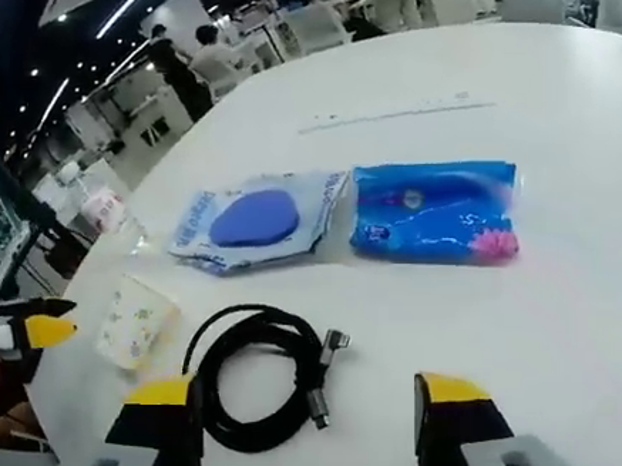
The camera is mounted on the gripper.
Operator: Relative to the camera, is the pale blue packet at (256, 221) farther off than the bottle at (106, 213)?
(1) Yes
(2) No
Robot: (2) No
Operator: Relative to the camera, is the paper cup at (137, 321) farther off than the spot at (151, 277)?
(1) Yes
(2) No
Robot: (2) No
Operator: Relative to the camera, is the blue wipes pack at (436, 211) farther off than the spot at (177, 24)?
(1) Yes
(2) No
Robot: (2) No
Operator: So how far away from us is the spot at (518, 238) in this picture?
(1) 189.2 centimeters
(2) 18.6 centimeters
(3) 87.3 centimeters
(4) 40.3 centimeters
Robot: (2) 18.6 centimeters
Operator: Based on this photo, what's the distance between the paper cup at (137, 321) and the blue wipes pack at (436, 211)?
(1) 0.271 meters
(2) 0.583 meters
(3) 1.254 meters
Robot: (1) 0.271 meters
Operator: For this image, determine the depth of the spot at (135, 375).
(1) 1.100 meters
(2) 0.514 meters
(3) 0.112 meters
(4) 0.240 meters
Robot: (4) 0.240 meters
